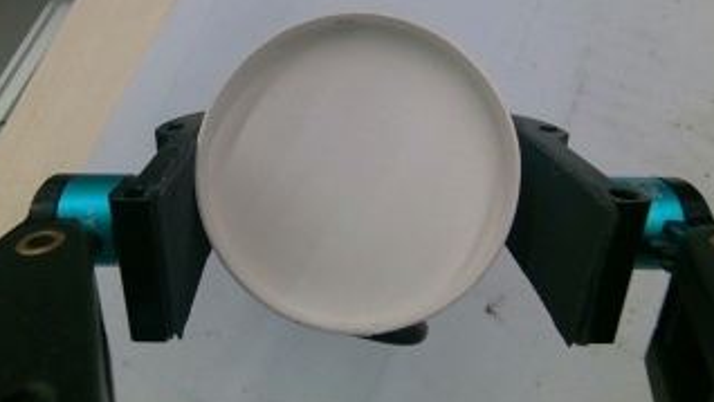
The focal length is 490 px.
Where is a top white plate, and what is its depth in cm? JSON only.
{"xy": [360, 158], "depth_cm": 9.1}
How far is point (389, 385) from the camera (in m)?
0.261
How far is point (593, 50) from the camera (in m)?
0.279
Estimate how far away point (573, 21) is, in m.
0.283
